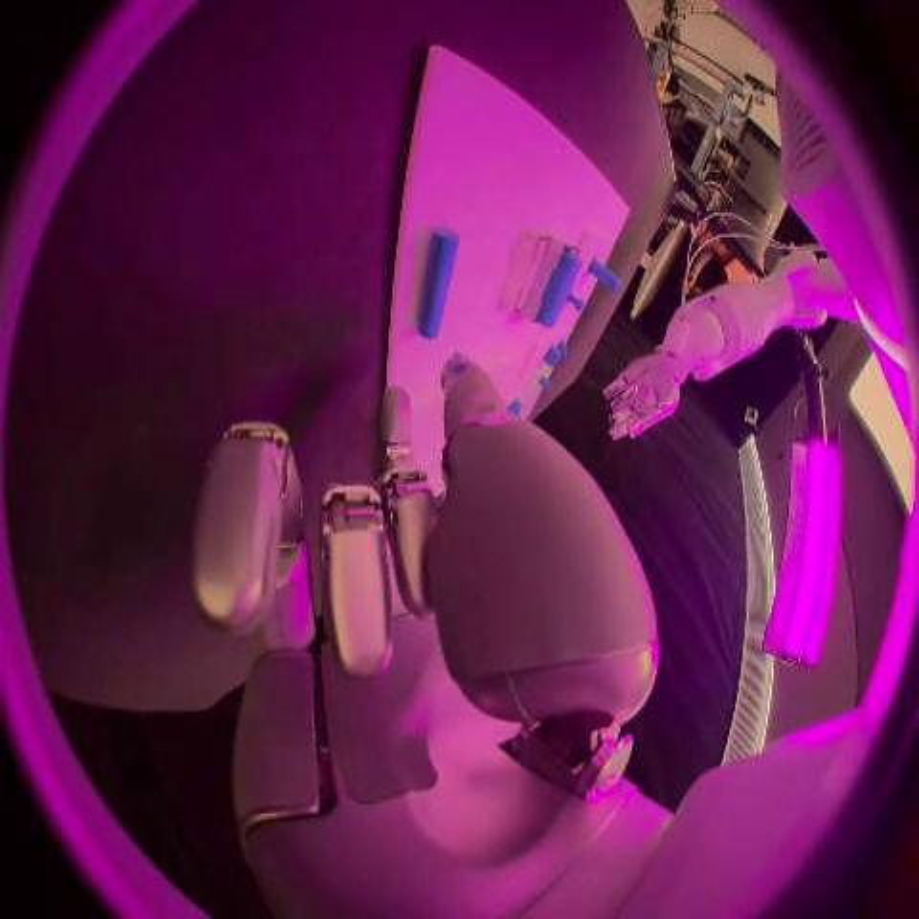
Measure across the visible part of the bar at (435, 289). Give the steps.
Real size ≈ 4.7 cm
Opposite edges: (427, 337), (446, 232)
Size in the image = √((446 − 427)² + (337 − 232)²) = 107 px
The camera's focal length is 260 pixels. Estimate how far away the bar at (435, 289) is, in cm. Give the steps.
Distance = focal length × real size / size in the image = 260 × 4.7 / 107 = 11.4 cm
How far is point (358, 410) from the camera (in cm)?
16.3
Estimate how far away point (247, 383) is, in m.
0.094
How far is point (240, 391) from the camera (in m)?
0.093
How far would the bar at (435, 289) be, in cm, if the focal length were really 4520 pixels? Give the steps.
Distance = focal length × real size / size in the image = 4520 × 4.7 / 107 = 198.5 cm
